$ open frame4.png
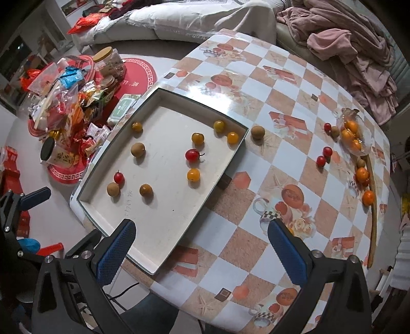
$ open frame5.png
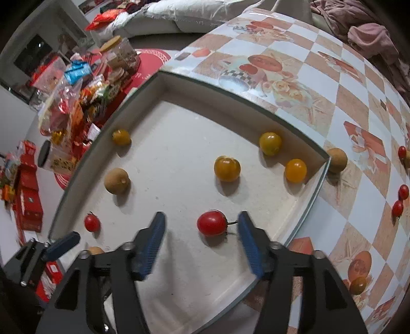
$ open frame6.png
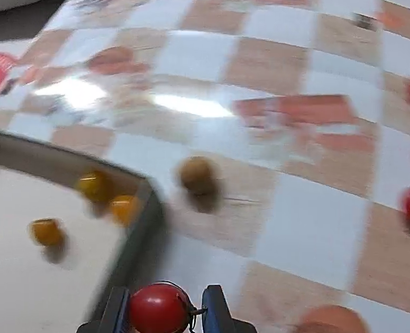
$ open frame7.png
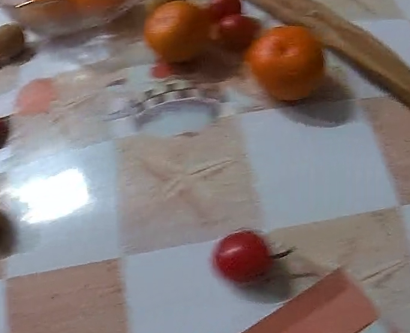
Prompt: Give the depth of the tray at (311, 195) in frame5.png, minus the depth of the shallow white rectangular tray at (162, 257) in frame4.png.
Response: -14.1 cm

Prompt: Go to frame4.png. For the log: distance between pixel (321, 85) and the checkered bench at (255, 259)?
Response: 50.7 cm

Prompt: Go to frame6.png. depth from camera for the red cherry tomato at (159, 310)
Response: 10.8 cm

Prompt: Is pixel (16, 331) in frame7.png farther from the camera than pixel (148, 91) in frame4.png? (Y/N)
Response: N

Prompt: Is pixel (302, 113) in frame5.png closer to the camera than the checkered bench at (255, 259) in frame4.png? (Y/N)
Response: Y

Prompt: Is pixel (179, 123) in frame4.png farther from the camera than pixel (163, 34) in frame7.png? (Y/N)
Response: Y

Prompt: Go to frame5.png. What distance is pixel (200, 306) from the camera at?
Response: 11.4 cm

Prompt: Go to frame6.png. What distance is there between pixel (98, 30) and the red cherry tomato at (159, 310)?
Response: 32.6 cm

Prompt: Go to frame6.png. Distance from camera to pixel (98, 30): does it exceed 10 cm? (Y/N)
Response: Y

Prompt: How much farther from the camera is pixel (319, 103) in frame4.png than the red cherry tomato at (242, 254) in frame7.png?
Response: 16.5 cm

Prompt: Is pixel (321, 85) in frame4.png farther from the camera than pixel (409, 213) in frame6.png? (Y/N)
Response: Y

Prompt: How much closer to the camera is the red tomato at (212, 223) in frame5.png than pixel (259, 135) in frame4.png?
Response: 15.6 cm

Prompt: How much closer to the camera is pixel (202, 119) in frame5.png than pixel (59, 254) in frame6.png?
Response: 4.9 cm

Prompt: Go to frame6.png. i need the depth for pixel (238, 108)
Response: 25.1 cm

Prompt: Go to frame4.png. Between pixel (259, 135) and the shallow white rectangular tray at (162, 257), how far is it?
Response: 28.0 cm

